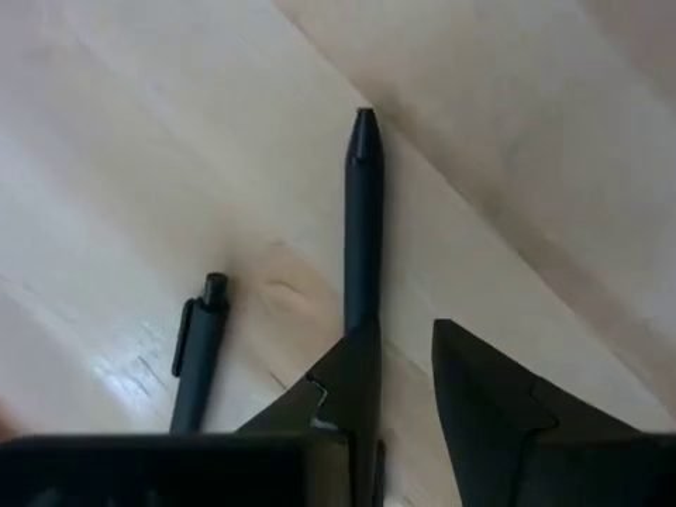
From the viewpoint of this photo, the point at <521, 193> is 12.0cm away.
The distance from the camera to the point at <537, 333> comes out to 13.1cm.
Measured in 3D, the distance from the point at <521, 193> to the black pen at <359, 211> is 4.4cm.
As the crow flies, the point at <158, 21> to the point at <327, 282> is 8.6cm.
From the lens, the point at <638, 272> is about 12.0cm away.
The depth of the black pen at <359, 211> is 12.5cm.
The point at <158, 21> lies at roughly 12.6cm from the camera.
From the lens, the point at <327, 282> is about 14.1cm away.
